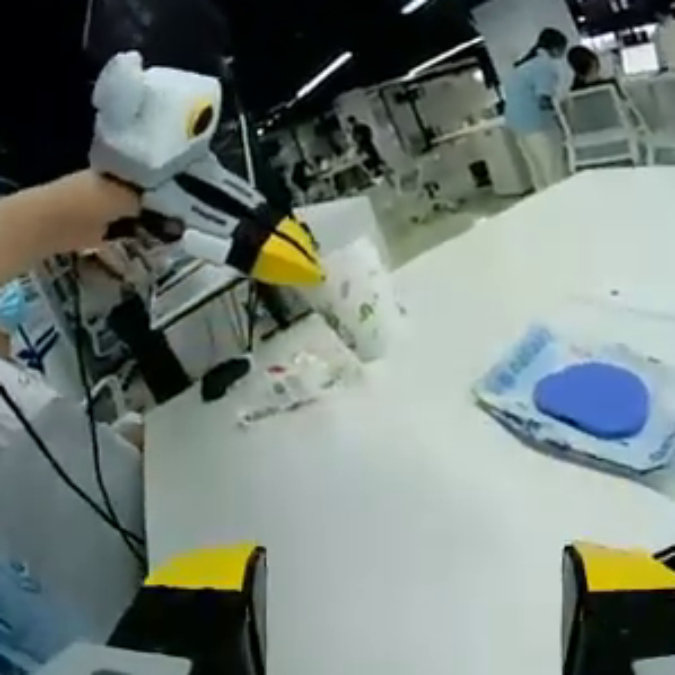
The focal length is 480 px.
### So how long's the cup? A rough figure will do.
roughly 8 cm

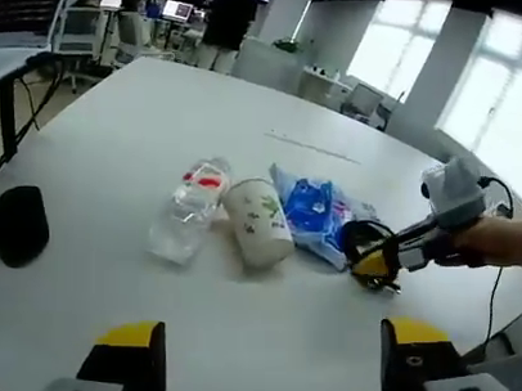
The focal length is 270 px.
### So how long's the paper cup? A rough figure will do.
roughly 10 cm

